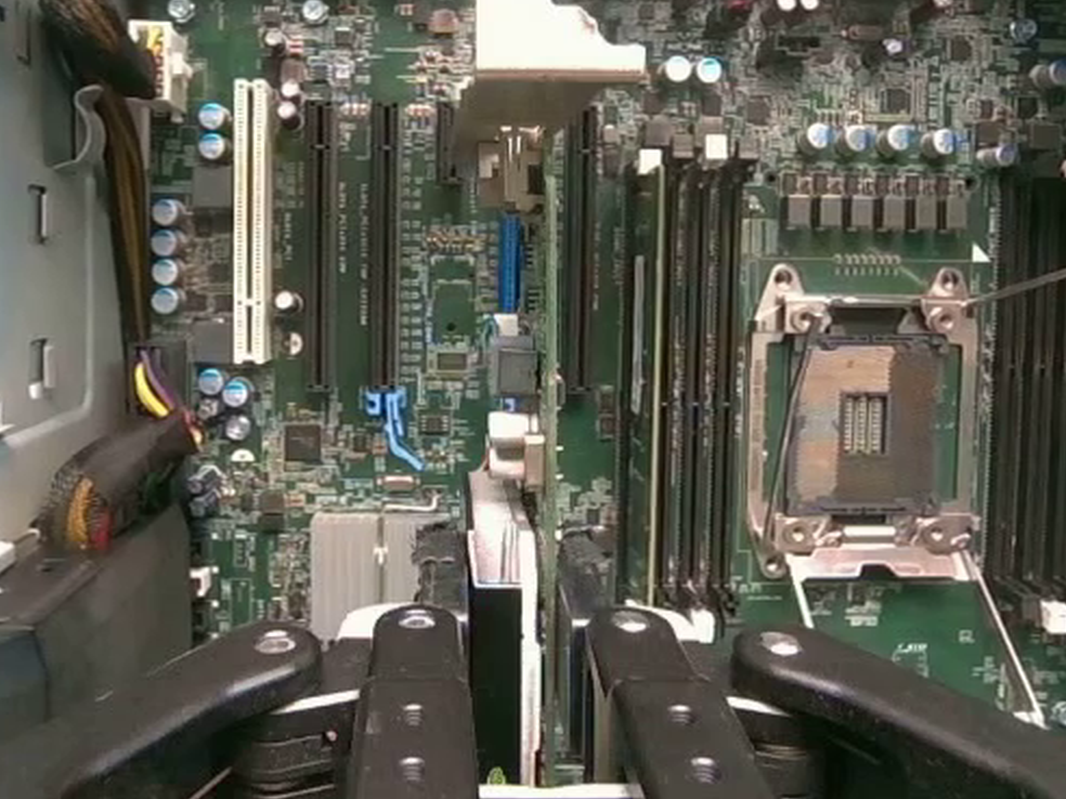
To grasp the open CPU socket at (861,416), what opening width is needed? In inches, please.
Probably around 3.0 in.

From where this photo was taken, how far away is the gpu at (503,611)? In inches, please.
About 5.0 in.

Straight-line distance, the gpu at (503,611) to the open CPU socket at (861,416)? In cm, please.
It comes to 19.6 cm.

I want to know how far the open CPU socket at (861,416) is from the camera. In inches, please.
Looks like 10.9 in.

